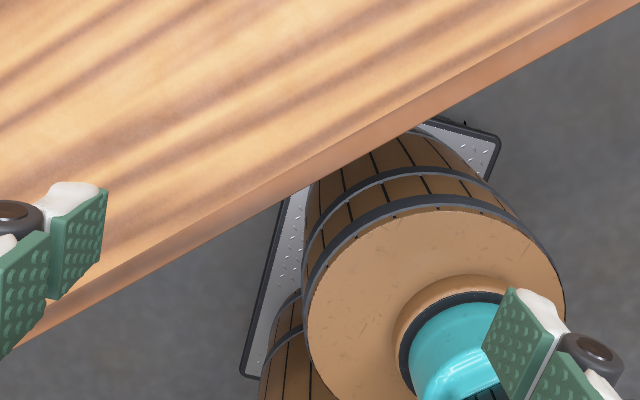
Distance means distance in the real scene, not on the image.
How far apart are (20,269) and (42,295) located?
14mm

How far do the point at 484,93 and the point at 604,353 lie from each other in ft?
4.246

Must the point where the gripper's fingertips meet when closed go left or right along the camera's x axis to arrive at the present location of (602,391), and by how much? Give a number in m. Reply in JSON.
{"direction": "right", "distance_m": 0.065}

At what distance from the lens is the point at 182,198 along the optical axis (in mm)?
572

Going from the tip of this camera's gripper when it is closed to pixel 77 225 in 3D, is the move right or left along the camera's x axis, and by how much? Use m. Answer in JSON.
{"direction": "left", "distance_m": 0.055}

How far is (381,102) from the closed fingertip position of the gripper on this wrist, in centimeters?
41.4

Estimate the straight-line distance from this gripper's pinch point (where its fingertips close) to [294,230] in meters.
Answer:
1.135

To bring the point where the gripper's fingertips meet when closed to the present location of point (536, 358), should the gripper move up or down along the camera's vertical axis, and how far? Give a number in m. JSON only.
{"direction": "down", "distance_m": 0.020}

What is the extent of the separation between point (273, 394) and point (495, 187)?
0.830 metres

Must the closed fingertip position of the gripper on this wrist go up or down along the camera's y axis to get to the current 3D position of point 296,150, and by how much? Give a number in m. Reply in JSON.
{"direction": "up", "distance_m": 0.075}

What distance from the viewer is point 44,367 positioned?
5.282ft

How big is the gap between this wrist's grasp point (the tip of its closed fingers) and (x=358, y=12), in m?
0.417

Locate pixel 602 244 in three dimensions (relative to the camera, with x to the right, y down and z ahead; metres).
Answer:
(0.819, 0.129, 1.473)

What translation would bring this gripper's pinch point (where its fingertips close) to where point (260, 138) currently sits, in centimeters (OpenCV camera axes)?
(-6.0, -8.8, 40.1)

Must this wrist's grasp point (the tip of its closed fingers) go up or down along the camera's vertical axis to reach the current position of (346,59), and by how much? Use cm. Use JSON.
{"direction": "up", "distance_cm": 16.5}

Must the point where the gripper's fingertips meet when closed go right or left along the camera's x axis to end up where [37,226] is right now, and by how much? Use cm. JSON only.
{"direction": "left", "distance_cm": 5.8}

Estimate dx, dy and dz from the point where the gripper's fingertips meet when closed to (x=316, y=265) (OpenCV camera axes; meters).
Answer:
(-0.001, 0.070, 0.559)

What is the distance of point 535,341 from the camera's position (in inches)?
5.12

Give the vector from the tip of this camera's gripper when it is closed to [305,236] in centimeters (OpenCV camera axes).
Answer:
(-2.2, 4.3, 75.0)

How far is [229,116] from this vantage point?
1.775 feet
